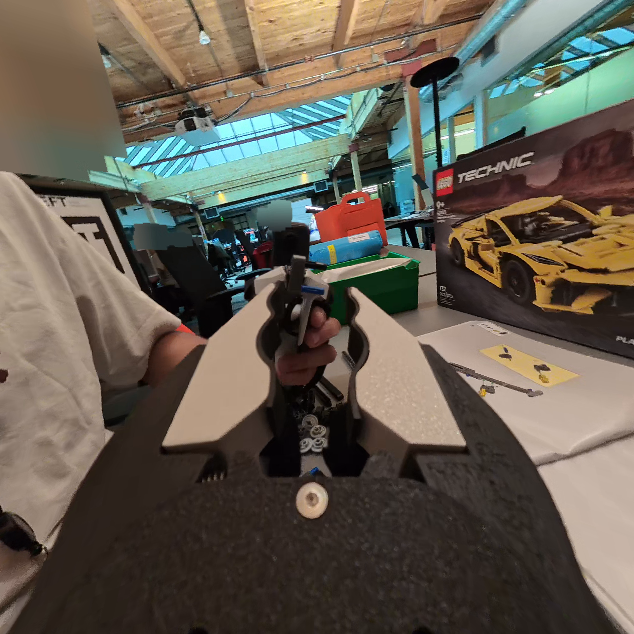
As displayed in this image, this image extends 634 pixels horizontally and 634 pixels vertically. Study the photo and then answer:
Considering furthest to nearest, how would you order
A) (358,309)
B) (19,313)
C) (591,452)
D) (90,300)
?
1. (90,300)
2. (19,313)
3. (591,452)
4. (358,309)

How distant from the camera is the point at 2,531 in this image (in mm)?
211

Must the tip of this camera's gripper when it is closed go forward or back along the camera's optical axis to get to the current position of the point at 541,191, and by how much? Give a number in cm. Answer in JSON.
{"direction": "forward", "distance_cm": 18.4}

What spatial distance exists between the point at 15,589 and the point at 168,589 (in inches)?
11.88

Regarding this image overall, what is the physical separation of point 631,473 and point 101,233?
0.97 metres

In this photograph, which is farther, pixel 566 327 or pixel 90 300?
pixel 90 300

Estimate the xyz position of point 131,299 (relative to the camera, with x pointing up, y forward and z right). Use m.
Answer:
(0.028, 0.425, -0.297)

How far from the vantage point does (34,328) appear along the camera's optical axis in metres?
0.29

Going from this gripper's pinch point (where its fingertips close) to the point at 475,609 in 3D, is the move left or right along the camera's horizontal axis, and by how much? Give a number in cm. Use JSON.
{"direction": "right", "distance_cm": 2.4}

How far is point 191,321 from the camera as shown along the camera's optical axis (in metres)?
3.34

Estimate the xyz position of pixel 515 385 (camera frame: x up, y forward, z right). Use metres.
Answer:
(-0.076, 0.296, 0.221)

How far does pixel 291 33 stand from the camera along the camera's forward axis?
11.982 feet

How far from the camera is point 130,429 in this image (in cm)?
6.6

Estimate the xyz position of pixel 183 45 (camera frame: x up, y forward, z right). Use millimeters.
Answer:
(3483, 3407, -1706)

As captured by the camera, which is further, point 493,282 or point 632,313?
point 493,282

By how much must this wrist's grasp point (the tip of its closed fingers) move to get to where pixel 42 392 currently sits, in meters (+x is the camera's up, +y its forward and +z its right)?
(-0.094, 0.124, -0.285)

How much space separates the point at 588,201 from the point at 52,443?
0.63m

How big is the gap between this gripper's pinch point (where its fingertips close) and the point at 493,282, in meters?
0.40

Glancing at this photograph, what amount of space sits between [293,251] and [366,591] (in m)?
0.31

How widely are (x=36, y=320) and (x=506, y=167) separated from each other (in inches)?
24.01

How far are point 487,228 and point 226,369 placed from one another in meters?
0.47

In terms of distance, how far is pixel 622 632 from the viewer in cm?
13.1

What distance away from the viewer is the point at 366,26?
3.78m

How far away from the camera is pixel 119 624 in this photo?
3.7cm

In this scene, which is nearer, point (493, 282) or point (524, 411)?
point (524, 411)

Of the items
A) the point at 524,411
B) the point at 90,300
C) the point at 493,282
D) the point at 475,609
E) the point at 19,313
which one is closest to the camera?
the point at 475,609

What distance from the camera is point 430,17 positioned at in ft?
11.85
